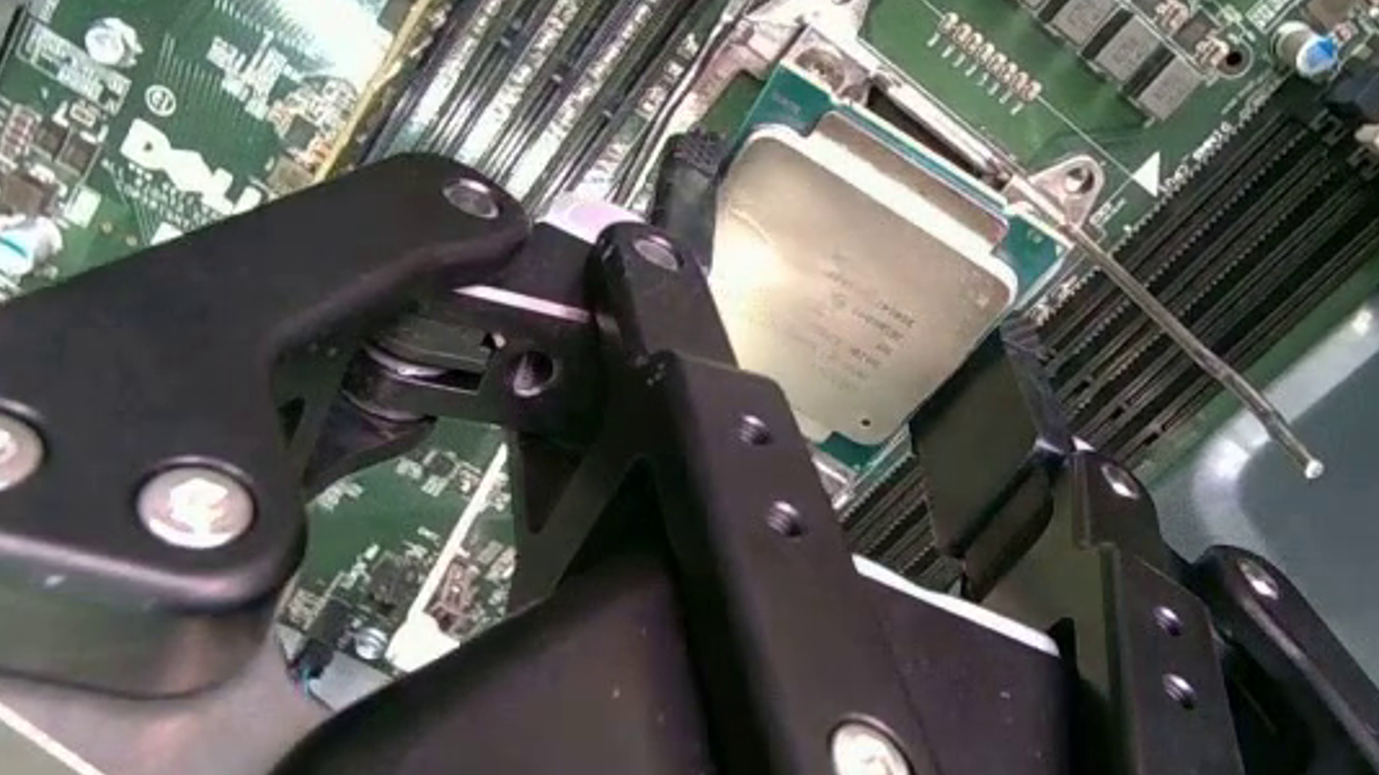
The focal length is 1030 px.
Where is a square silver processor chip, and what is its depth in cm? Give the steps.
Position in the image: (858, 275)
Edge pixels: (728, 166), (953, 369)
Size in the image = √((953 − 728)² + (369 − 166)²) = 303 px
Physical size ≈ 4.3 cm
Depth = focal length × physical size / size in the image = 1030 × 4.3 / 303 = 14.6 cm
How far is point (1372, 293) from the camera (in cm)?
19.8
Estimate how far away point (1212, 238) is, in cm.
19.0
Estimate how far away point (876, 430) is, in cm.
15.7
